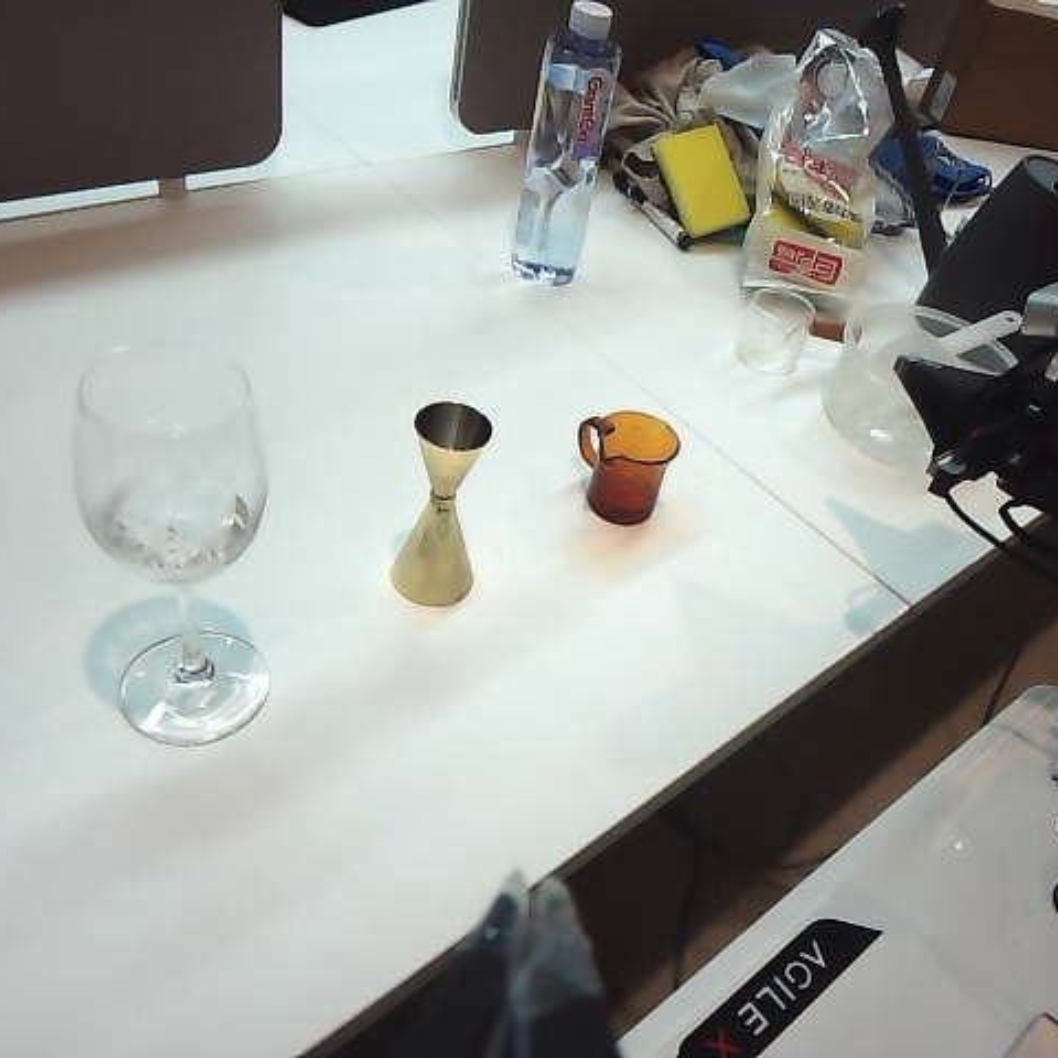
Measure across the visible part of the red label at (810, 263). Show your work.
True size: about 7.0 cm
Edge pixels: (771, 253), (841, 272)
Apparent size = sqrt((841 - 771)^2 + (272 - 253)^2) = 73 px
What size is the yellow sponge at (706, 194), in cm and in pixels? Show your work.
True size: about 10.7 cm
Edge pixels: (682, 132), (720, 230)
Apparent size = sqrt((720 - 682)^2 + (230 - 132)^2) = 105 px
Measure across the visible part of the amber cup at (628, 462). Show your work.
True size: about 8.0 cm
Edge pixels: (628, 411), (628, 523)
Apparent size = 523 - 411 = 112 px
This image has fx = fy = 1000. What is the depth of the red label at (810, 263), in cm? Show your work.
Distance from the camera = focal length * true size / apparent size = 1000 * 7.0 / 73 = 95.9 cm
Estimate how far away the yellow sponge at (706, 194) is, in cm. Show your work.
Distance from the camera = focal length * true size / apparent size = 1000 * 10.7 / 105 = 101.9 cm
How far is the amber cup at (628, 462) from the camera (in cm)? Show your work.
Distance from the camera = focal length * true size / apparent size = 1000 * 8.0 / 112 = 71.4 cm
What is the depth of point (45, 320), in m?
0.740
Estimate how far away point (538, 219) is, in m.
0.894
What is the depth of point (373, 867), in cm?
49.7
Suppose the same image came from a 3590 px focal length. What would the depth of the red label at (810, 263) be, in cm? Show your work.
Distance from the camera = focal length * true size / apparent size = 3590 * 7.0 / 73 = 344.2 cm
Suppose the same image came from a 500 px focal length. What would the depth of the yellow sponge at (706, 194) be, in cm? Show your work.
Distance from the camera = focal length * true size / apparent size = 500 * 10.7 / 105 = 51.0 cm
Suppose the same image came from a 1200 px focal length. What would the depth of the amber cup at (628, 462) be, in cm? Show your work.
Distance from the camera = focal length * true size / apparent size = 1200 * 8.0 / 112 = 85.7 cm
